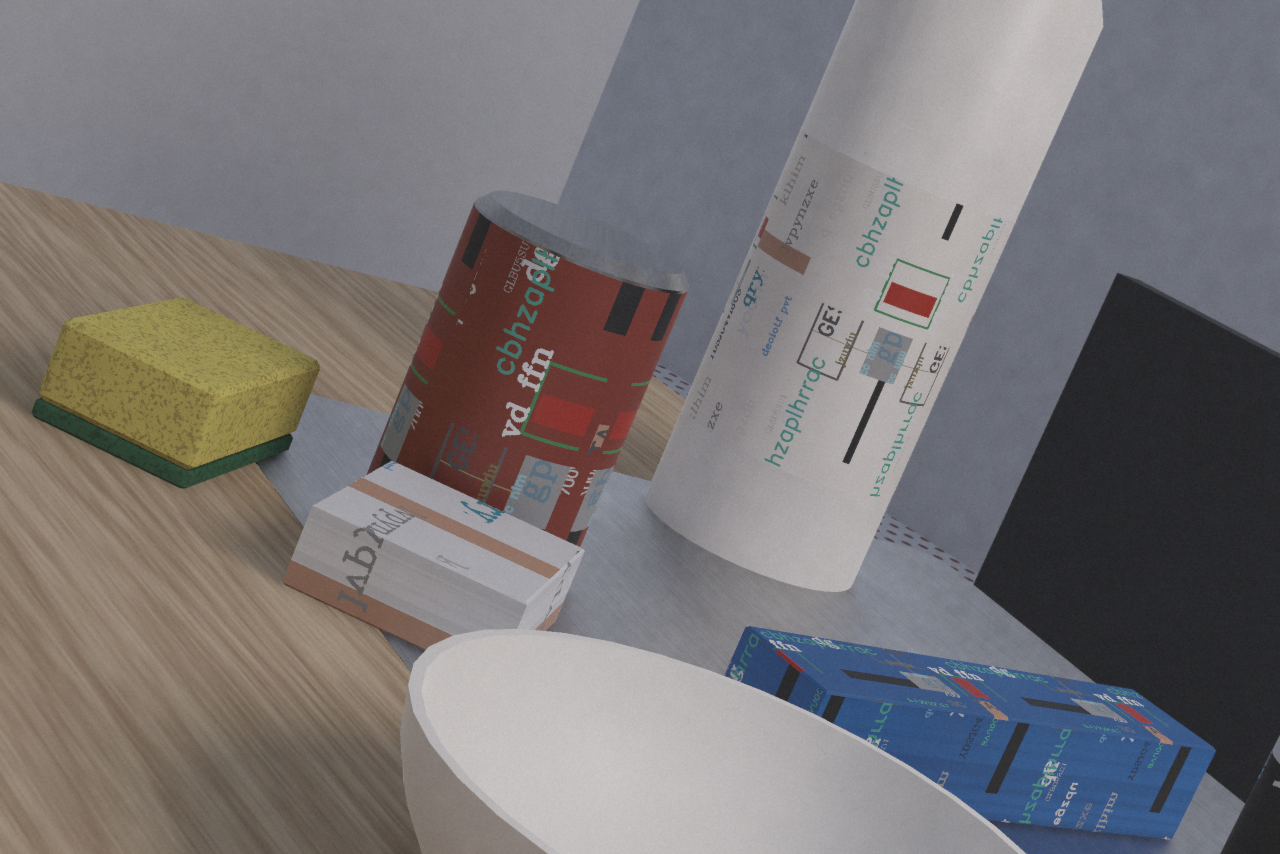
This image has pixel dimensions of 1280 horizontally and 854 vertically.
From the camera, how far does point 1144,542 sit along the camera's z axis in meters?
1.367

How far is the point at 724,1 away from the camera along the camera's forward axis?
19.104 ft

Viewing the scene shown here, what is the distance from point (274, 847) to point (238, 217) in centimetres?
68.3

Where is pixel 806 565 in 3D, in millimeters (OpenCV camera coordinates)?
(62, 52, 905)

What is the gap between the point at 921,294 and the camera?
880mm

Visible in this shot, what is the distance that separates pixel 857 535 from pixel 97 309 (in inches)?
11.60

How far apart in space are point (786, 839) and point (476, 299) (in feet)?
0.761

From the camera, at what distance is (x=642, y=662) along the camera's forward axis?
590 millimetres

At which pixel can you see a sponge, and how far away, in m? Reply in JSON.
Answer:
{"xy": [175, 389], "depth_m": 0.726}

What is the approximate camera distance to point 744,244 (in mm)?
5671

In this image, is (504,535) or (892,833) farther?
(504,535)

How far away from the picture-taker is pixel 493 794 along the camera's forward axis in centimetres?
55.8

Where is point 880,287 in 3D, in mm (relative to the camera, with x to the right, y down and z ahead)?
(87, -51, 877)

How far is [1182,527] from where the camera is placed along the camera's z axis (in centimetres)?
134.8

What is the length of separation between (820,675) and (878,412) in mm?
221

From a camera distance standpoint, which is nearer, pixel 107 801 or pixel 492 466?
pixel 107 801

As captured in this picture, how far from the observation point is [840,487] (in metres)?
0.898

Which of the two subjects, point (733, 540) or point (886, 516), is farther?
point (886, 516)
